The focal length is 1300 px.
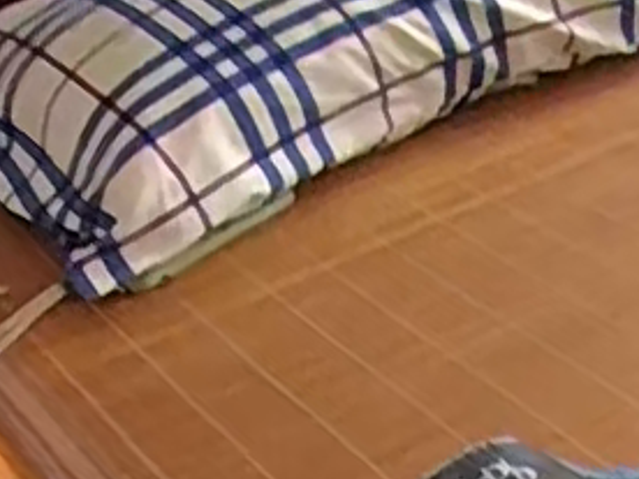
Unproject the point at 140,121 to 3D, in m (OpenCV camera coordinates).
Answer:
(-0.130, -0.085, 0.945)

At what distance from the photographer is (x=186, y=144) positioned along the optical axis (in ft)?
3.07

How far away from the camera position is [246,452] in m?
0.77

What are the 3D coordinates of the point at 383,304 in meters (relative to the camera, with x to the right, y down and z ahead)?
(0.043, 0.044, 0.879)

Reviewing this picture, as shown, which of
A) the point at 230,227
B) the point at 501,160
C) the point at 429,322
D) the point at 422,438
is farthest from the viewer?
the point at 501,160

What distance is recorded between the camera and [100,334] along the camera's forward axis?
2.881 ft

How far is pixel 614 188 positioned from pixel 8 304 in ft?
1.51

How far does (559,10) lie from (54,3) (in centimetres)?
42.1

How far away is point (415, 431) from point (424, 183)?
300 mm

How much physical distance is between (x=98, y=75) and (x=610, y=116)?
16.78 inches

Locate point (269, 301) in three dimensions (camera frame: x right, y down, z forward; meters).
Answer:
(-0.034, 0.043, 0.903)

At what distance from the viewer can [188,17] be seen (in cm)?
102.0

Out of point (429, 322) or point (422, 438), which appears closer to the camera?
point (422, 438)

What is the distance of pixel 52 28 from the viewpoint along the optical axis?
105.6 cm

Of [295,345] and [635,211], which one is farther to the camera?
[635,211]

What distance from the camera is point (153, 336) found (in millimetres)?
882

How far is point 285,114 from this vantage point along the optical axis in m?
0.97

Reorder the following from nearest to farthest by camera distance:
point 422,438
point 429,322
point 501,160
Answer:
point 422,438, point 429,322, point 501,160

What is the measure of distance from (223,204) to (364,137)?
0.477 ft

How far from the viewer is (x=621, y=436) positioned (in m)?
0.74

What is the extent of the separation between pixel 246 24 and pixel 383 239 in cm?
20.6

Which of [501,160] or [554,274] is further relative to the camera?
[501,160]

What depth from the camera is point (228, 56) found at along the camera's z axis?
3.221ft
